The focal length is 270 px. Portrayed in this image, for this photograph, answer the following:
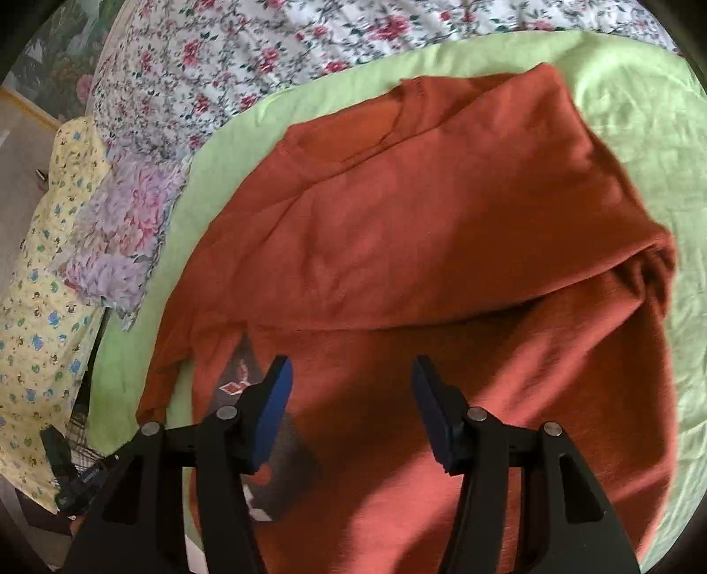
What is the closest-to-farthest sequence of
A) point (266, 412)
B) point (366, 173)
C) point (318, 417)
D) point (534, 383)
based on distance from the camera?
point (266, 412) < point (534, 383) < point (318, 417) < point (366, 173)

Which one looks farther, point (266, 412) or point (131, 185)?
point (131, 185)

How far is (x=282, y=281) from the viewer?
245mm

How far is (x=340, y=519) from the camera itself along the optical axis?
127 mm

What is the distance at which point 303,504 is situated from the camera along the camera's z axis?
16.8 centimetres

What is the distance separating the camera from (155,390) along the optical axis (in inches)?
12.35

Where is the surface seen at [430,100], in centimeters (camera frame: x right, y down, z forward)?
(7.6, -18.4, 20.7)

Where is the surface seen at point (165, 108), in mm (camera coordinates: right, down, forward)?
(-345, -342, 329)

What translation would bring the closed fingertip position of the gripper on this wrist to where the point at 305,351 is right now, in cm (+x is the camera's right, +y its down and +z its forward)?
(-3.7, 1.0, 8.4)

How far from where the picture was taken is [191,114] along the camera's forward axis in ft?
1.166

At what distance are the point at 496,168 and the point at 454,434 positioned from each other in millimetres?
191

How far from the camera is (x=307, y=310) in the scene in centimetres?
22.3

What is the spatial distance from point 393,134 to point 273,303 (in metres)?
0.197

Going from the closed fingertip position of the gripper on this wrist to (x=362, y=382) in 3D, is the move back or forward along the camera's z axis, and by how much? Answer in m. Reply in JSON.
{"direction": "forward", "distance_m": 0.055}

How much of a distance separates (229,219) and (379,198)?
20.0cm

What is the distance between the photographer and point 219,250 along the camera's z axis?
0.290 m

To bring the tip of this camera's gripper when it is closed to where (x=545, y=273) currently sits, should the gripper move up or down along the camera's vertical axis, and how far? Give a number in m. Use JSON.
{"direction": "up", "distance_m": 0.047}

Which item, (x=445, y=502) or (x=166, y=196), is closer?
(x=445, y=502)

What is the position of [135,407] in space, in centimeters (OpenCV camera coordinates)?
(-41.3, 21.9, 36.4)

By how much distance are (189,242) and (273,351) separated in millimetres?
297

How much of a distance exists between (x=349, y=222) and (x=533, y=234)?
14.9 cm

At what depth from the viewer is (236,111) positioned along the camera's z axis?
14.32 inches

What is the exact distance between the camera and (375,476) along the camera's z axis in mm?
127

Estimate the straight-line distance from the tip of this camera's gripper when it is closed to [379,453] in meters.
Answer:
0.062

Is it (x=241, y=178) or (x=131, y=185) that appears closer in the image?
(x=241, y=178)

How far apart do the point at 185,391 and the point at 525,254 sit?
400 millimetres

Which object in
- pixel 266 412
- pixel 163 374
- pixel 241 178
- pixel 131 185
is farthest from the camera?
pixel 131 185
